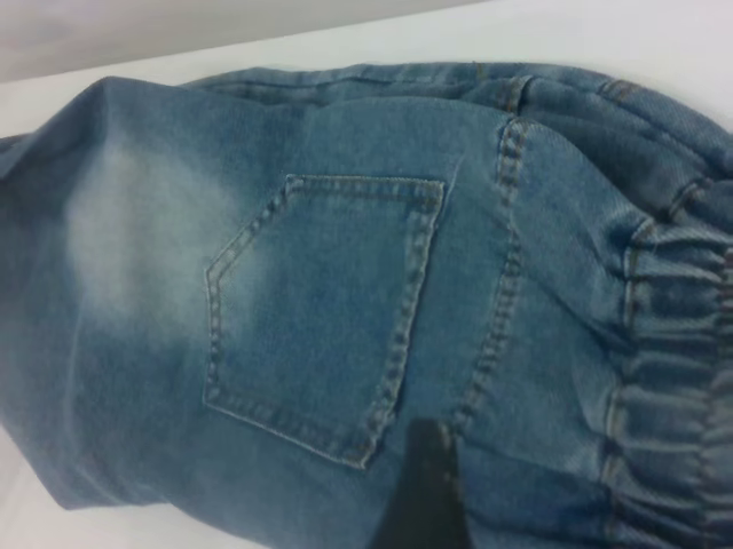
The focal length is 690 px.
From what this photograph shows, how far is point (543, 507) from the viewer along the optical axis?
0.644 ft

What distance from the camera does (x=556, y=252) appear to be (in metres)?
0.218

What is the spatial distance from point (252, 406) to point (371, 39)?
8.69 inches

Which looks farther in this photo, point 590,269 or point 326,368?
point 326,368

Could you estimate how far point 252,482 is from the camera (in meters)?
0.294

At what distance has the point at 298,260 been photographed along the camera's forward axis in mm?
322

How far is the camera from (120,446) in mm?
352

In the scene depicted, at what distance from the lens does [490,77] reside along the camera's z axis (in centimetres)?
32.1

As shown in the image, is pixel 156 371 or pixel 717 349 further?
pixel 156 371

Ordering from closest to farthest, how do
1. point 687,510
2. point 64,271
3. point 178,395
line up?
point 687,510 → point 178,395 → point 64,271

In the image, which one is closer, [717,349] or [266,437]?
[717,349]

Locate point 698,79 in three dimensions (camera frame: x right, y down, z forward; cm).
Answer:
(12.7, -7.6, 26.4)

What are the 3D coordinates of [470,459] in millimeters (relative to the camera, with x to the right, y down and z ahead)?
(35, 58, 225)

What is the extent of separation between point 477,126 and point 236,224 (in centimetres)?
14.3

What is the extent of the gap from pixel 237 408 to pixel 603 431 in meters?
0.178

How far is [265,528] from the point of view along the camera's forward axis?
283mm

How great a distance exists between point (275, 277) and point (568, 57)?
16.3 centimetres

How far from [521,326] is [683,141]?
82 mm

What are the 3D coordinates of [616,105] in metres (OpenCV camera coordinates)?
(0.094, -0.065, 0.258)

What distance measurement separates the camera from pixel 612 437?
0.604ft

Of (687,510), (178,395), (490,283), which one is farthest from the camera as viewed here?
(178,395)

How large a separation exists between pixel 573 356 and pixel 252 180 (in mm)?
203

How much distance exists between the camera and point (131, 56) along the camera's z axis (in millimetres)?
620
